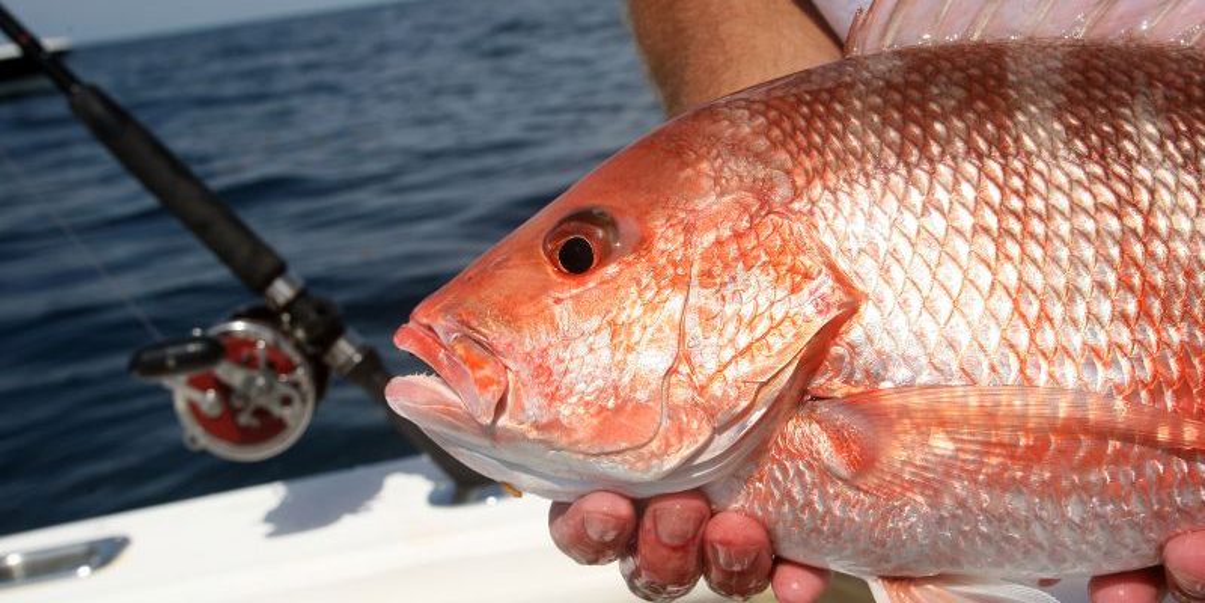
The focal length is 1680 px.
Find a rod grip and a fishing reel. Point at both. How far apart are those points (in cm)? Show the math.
Rod grip: pixel (178, 189), depth: about 117.2 cm
Fishing reel: pixel (237, 386), depth: about 112.2 cm
Difference in the image plane: about 14.5 cm
Depth difference = 117.2 - 112.2 = 5.0 cm
Total distance = sqrt(difference in the image plane^2 + depth difference^2) = sqrt(14.5^2 + 5.0^2) = 15.3 cm
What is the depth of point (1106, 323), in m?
0.64
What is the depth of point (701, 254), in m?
0.66
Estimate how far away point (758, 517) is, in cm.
67.8
